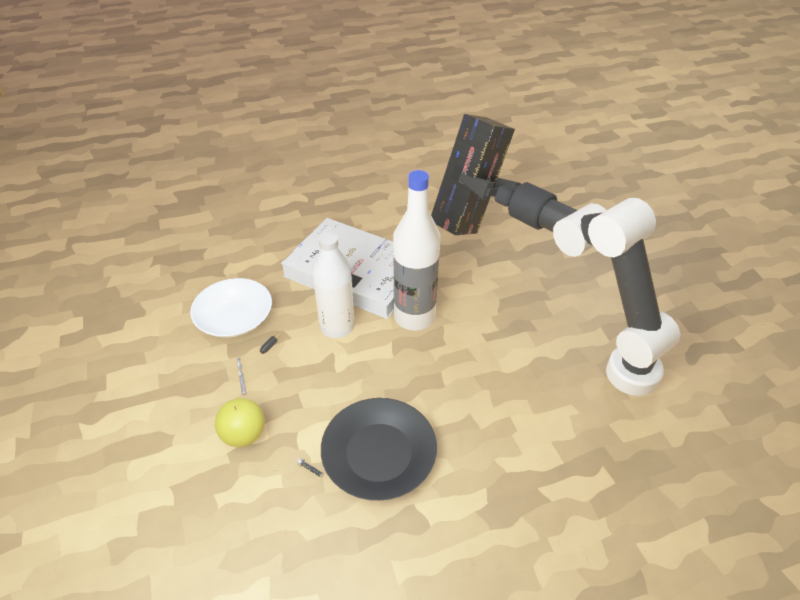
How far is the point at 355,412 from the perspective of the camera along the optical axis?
96.5 centimetres

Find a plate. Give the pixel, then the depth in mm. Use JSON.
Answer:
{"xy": [378, 449], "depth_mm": 933}

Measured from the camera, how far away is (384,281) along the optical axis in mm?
1142

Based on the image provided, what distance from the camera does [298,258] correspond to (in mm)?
1186

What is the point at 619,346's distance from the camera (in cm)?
97.5

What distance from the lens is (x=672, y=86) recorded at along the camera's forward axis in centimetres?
174.6

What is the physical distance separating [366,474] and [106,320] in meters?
0.570

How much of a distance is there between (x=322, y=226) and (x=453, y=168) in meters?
0.299

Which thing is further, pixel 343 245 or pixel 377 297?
pixel 343 245

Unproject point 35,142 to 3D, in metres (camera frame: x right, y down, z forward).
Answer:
(-0.901, -0.389, 1.534)

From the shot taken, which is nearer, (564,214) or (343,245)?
(564,214)

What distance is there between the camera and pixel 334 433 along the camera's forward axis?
0.939m

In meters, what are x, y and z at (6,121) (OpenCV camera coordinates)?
(-1.017, -0.461, 1.604)

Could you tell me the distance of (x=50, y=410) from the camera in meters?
0.985

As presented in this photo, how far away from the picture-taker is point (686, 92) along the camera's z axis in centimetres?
172.1

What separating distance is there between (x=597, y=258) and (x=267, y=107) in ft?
3.149

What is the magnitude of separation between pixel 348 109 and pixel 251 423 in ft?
3.340

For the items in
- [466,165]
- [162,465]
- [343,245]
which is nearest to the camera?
[162,465]
